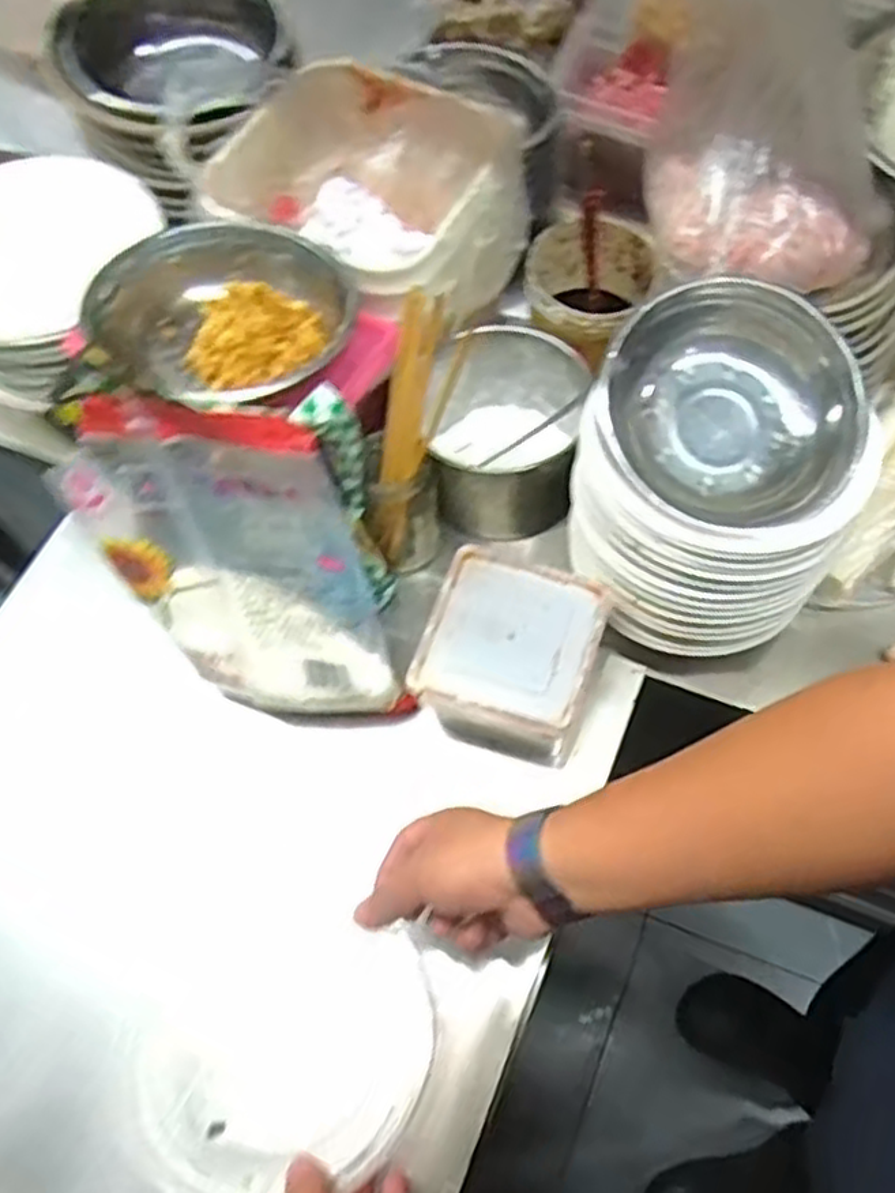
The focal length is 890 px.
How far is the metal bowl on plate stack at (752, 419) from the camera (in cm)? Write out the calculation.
Opposite edges: (607, 402), (868, 402)
Real size ≈ 18.3 cm
Size in the image = 868 − 607 = 261 px
Depth = focal length × real size / size in the image = 890 × 18.3 / 261 = 62.4 cm
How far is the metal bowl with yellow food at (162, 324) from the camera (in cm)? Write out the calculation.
Opposite edges: (80, 313), (356, 313)
Real size ≈ 19.7 cm
Size in the image = 356 − 80 = 276 px
Depth = focal length × real size / size in the image = 890 × 19.7 / 276 = 63.5 cm
